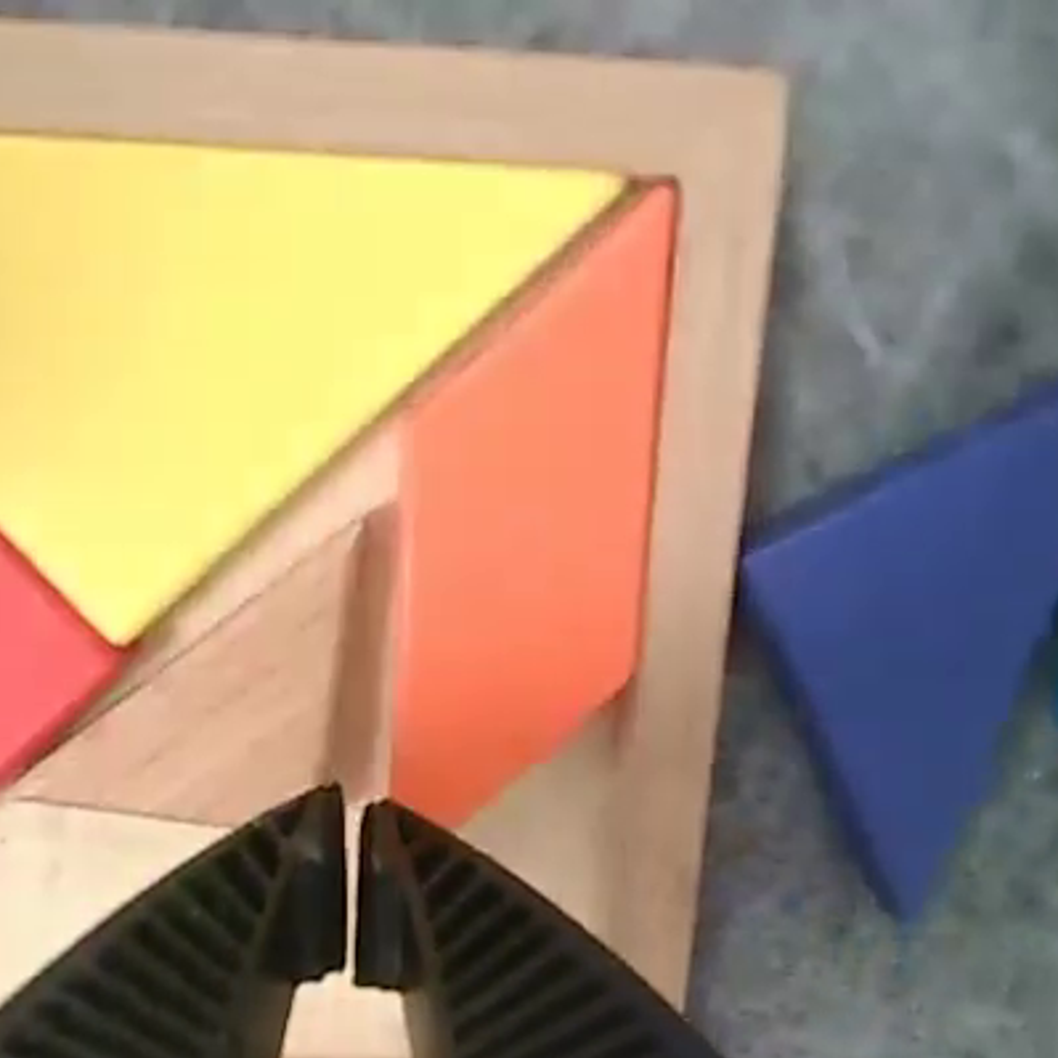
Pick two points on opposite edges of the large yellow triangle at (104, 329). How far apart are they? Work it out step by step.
True size ≈ 4.8 cm
Opposite edges: (87, 620), (116, 141)
Size in the image = √((116 - 87)² + (620 - 141)²) = 480 px
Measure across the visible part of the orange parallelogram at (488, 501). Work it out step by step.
True size ≈ 2.6 cm
Opposite edges: (401, 495), (647, 513)
Size in the image = √((647 - 401)² + (513 - 495)²) = 247 px
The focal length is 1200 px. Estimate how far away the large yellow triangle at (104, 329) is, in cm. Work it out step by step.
Distance from the camera = focal length × true size / size in the image = 1200 × 4.8 / 480 = 12.0 cm
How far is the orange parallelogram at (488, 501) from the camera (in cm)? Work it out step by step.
Distance from the camera = focal length × true size / size in the image = 1200 × 2.6 / 247 = 12.6 cm
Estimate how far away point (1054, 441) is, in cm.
12.3
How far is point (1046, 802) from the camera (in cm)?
14.1
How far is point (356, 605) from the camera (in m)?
0.13
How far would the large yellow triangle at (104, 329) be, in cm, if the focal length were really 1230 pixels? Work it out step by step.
Distance from the camera = focal length × true size / size in the image = 1230 × 4.8 / 480 = 12.3 cm
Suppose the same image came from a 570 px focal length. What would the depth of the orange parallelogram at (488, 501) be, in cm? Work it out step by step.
Distance from the camera = focal length × true size / size in the image = 570 × 2.6 / 247 = 6.0 cm
